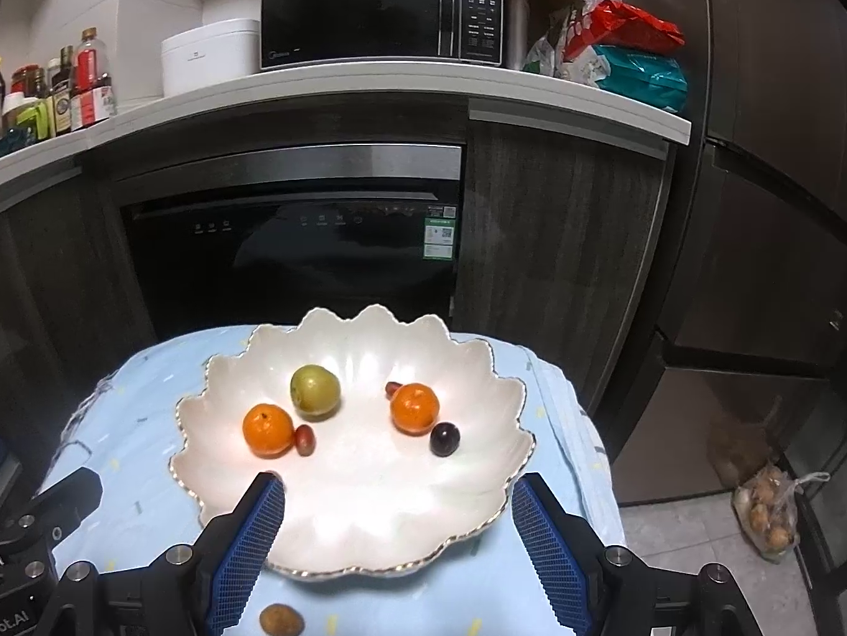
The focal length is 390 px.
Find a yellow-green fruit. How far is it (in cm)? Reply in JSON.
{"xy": [314, 388], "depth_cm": 33.6}
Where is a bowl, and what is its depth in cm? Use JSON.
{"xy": [373, 503], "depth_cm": 28.8}
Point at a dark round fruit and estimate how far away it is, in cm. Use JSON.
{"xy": [446, 436], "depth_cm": 31.6}
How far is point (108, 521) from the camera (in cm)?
25.2
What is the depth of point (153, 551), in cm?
24.0
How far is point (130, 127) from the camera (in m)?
0.39
